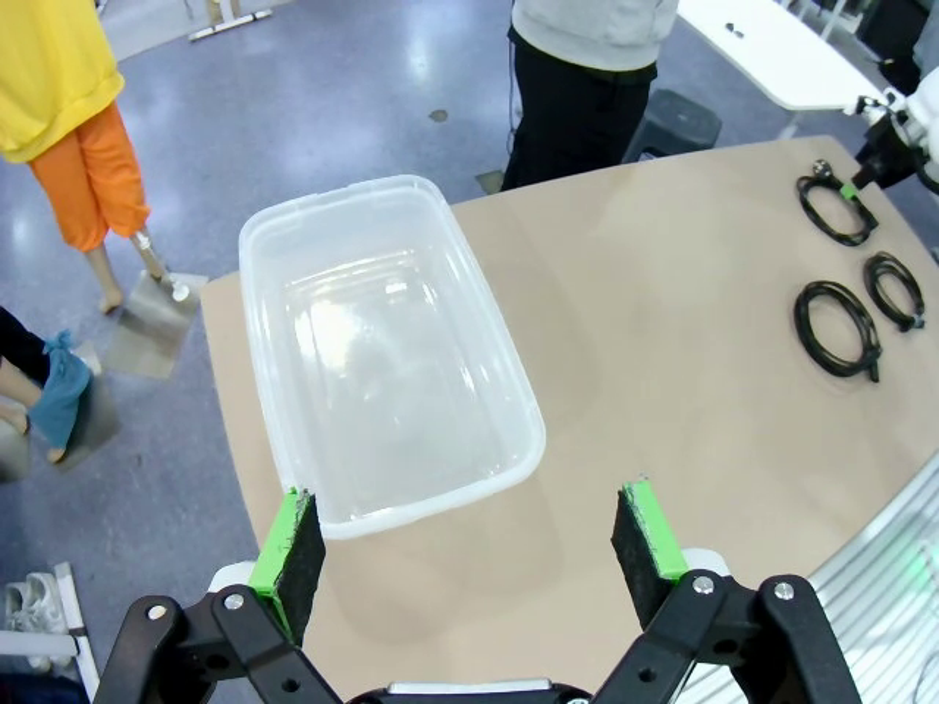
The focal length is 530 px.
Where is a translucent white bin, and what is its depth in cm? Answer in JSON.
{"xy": [402, 414], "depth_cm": 52.8}
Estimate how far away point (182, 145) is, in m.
1.929
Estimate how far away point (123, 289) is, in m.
1.594
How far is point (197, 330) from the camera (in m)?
1.543
